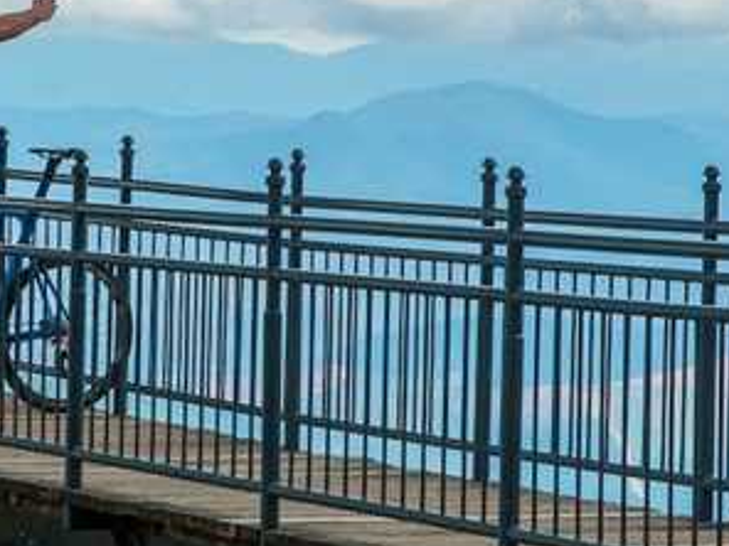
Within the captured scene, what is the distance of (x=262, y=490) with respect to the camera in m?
12.2

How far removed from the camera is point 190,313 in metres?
13.5

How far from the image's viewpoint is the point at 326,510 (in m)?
12.9

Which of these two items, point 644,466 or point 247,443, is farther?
point 247,443

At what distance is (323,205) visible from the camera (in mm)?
16460

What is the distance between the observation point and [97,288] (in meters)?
14.3

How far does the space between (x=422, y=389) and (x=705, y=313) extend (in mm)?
2063

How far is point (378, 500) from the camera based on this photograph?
12.7 meters

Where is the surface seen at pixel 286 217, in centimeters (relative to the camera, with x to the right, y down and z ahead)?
(-32, -23, 1247)

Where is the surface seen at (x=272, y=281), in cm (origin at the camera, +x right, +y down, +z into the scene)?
(-38, 4, 1245)

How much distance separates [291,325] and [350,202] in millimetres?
3599

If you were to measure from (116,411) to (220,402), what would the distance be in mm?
708

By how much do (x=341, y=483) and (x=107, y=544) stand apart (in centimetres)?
135

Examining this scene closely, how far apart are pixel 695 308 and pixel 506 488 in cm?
102

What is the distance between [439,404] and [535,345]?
117 cm

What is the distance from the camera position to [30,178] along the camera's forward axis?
61.3 feet

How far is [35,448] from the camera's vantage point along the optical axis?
13.8 meters

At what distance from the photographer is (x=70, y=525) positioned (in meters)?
13.6

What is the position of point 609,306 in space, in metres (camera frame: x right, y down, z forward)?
(0.89, 0.12, 11.03)

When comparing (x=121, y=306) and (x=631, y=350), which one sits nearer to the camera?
(x=631, y=350)
